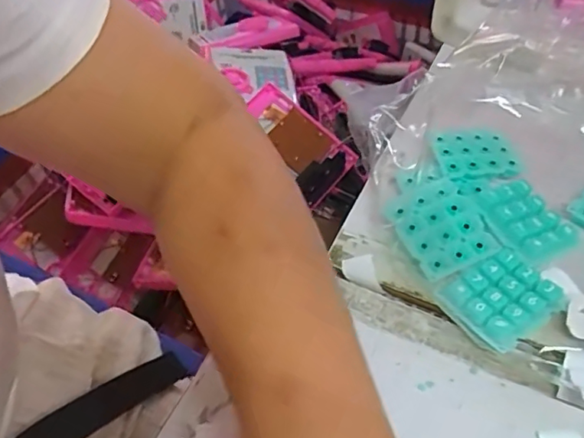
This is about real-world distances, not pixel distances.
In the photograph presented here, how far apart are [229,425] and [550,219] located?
0.751ft

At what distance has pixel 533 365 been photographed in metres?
0.299

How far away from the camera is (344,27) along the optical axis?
114.0 cm

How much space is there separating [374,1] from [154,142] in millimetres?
938

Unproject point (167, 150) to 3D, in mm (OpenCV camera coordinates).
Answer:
(-60, -33, 269)

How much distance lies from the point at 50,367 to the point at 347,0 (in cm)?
96.6

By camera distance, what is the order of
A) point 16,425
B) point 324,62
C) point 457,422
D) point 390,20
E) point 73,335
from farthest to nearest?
point 390,20 → point 324,62 → point 73,335 → point 16,425 → point 457,422

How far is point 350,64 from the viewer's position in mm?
898

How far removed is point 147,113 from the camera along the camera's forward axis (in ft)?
0.879

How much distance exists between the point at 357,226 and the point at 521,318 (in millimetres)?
112

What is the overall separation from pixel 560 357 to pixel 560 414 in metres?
0.030

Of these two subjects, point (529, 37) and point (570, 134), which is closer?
point (529, 37)

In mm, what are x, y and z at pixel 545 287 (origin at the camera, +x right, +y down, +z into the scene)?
(142, 38, 310)

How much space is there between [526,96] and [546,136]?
4.0 centimetres

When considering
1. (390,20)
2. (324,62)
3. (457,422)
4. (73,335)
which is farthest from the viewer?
(390,20)

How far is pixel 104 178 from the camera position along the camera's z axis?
0.271 meters

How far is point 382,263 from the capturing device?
33.9cm

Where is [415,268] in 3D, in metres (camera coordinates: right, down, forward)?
(0.074, 0.029, 0.331)

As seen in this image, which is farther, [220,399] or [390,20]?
[390,20]

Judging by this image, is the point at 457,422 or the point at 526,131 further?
the point at 526,131

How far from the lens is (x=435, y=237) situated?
1.104 ft

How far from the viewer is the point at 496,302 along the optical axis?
0.308 metres

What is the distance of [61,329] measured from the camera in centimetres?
38.5
